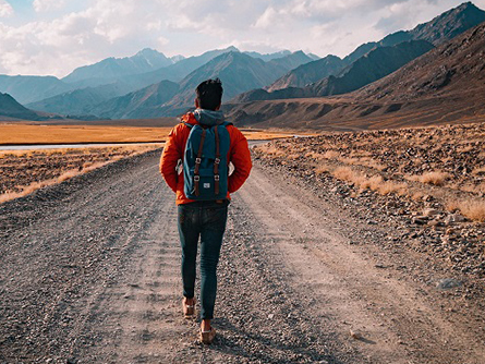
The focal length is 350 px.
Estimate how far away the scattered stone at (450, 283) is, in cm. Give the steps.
Opposite edges: (435, 285), (462, 282)
Actual size ≈ 38.4 cm
Size in the image = √((462 - 435)² + (285 - 282)²) = 27 px
Depth = focal length · actual size / size in the image = 350 · 38.4 / 27 = 497.8 cm
